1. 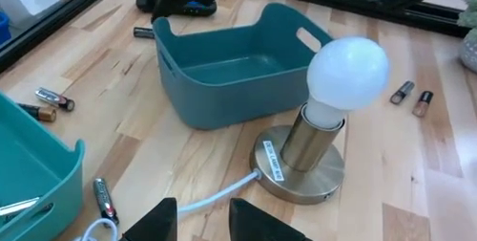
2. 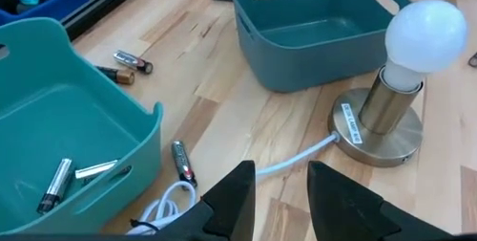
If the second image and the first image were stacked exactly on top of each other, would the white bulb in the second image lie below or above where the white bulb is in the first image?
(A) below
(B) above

B

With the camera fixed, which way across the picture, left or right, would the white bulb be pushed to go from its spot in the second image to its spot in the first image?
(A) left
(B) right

A

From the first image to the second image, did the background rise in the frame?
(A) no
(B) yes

B

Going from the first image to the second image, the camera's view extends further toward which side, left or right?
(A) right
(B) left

B

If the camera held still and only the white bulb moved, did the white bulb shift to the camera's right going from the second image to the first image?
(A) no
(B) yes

A

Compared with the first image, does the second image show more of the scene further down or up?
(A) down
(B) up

A

